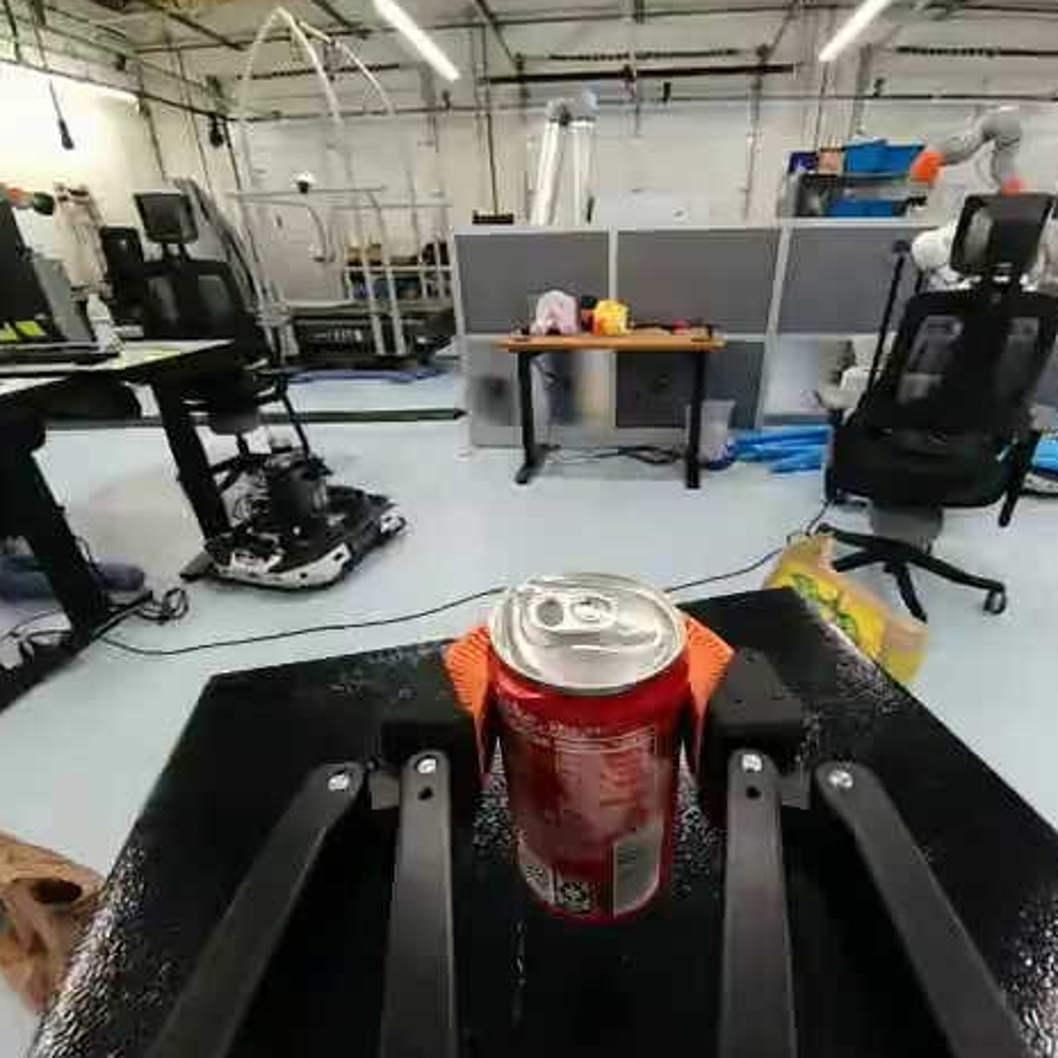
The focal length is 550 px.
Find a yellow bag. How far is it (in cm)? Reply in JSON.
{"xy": [865, 619], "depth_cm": 138.1}
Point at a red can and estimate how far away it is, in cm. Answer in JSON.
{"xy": [596, 767], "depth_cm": 14.5}
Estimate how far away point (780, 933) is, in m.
0.09
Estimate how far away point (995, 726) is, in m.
1.36
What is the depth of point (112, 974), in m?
0.22
